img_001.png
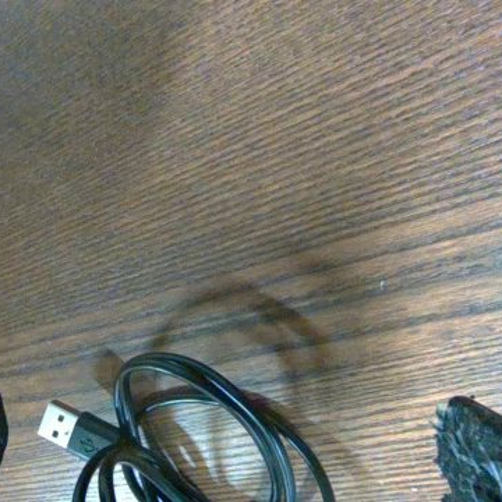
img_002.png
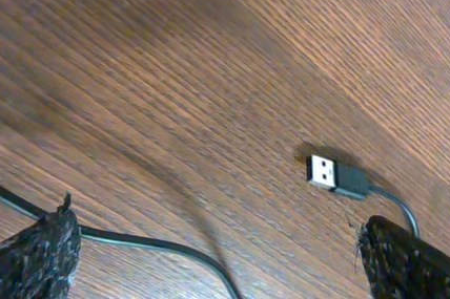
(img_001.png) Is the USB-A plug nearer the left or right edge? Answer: left
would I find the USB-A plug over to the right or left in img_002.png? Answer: right
